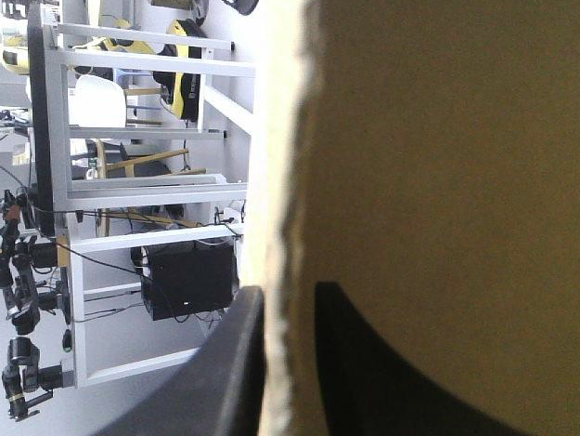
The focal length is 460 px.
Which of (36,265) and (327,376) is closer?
(327,376)

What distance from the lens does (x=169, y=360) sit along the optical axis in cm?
271.0

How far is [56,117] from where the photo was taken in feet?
6.022

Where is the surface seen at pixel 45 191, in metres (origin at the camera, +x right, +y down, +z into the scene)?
(-1.011, -0.112, 1.898)

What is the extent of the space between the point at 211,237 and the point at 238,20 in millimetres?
1479

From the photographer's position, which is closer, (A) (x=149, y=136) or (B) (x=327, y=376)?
(B) (x=327, y=376)

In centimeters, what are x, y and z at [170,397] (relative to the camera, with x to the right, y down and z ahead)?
(-1.8, 2.7, 7.2)

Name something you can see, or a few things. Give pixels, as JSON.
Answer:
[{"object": "board", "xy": [439, 183]}]

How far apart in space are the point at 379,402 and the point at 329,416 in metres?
0.035

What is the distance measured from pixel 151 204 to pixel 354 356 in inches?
87.23

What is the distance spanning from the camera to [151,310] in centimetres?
262.7

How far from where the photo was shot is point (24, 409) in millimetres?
2295

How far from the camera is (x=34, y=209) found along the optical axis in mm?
1985

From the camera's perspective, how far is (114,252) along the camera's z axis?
250.6 cm

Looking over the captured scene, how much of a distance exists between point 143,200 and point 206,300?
2.757 ft

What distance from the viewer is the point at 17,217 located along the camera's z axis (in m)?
2.161

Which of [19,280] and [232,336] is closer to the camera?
[232,336]

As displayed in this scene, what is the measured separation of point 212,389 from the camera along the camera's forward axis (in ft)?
0.240
